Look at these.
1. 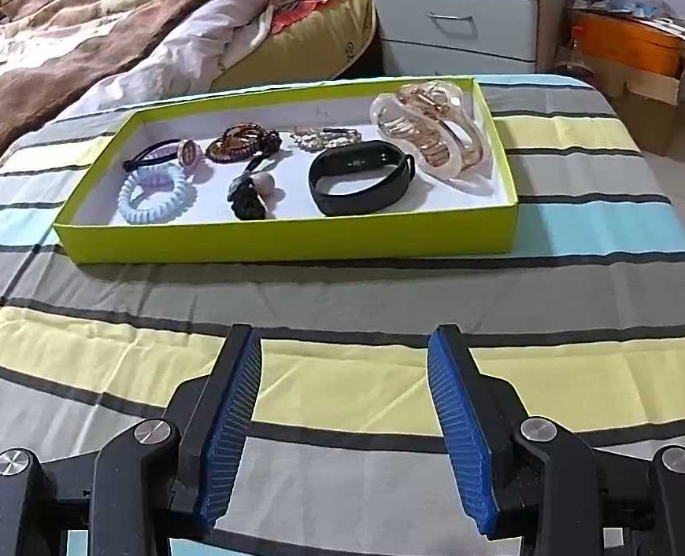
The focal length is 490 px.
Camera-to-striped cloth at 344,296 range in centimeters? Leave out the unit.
24.6
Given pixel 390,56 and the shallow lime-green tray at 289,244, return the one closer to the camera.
shallow lime-green tray at 289,244
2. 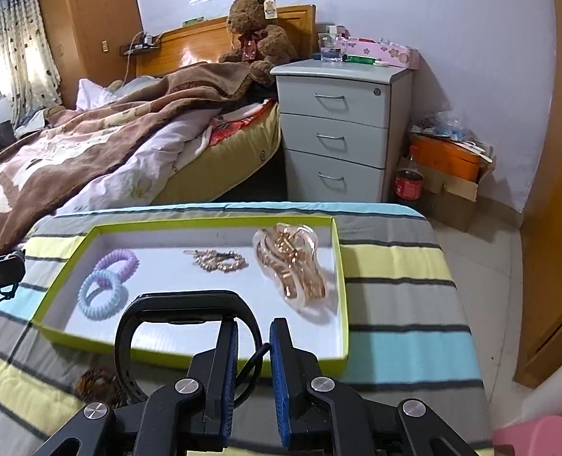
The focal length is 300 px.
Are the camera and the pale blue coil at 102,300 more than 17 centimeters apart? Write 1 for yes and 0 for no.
1
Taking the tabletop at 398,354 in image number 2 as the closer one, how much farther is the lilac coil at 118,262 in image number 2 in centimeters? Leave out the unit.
9.7
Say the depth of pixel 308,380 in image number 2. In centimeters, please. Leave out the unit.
7.7
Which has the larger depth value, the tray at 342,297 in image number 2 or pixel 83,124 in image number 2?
pixel 83,124 in image number 2
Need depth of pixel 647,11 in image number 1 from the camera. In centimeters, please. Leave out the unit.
90.5
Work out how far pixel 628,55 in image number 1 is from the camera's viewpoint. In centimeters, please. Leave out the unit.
91.8
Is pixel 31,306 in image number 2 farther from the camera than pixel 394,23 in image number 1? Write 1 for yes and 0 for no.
0
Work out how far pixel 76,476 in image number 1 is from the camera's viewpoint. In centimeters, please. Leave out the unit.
7.3
